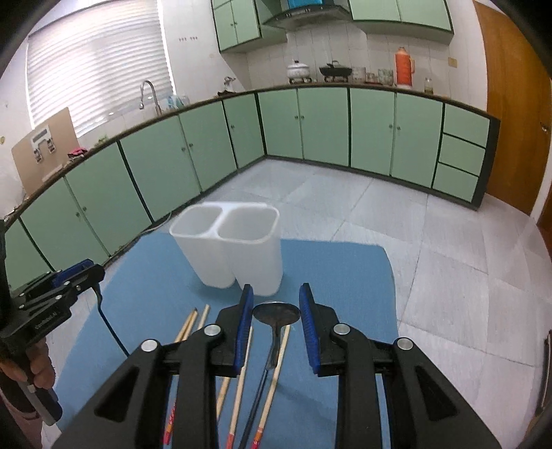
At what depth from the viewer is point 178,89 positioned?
159.0 cm

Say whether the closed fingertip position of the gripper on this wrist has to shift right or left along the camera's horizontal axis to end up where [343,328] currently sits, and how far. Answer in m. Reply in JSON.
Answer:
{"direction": "right", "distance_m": 0.025}

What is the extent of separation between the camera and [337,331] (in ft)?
0.241

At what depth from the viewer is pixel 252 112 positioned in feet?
6.017

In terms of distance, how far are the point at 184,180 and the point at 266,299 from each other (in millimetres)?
1487

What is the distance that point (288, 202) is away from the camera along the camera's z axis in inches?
58.27

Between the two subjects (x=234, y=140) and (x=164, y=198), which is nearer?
(x=164, y=198)

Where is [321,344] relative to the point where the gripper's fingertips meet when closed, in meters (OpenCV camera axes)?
(0.016, 0.004, -0.059)

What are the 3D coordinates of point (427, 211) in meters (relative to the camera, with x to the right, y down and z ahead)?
(1.055, -0.162, 1.199)

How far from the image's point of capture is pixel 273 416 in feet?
0.593

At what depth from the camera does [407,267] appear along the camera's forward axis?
0.908 meters

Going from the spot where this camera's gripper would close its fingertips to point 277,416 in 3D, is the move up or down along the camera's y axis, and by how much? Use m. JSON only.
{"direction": "down", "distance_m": 0.175}

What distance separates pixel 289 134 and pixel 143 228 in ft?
5.063

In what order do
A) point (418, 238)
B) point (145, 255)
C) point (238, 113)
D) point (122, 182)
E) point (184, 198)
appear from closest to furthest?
1. point (145, 255)
2. point (418, 238)
3. point (122, 182)
4. point (184, 198)
5. point (238, 113)

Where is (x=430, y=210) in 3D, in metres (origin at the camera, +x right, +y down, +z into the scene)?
(1.097, -0.175, 1.209)

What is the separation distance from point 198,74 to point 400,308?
2.615m

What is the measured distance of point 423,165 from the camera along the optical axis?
126.1 cm

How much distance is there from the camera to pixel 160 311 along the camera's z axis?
0.315 meters

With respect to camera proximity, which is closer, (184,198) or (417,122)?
(417,122)

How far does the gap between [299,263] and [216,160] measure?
5.278 ft

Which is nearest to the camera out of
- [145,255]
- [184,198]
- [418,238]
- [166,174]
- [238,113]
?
[145,255]

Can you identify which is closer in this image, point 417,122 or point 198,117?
point 417,122

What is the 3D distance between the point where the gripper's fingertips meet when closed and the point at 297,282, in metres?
0.212

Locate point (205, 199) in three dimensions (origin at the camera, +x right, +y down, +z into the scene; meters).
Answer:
(-0.595, -0.297, 1.698)

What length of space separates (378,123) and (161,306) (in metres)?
1.690

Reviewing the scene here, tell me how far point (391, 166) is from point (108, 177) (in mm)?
2066

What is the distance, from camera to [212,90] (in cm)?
190.0
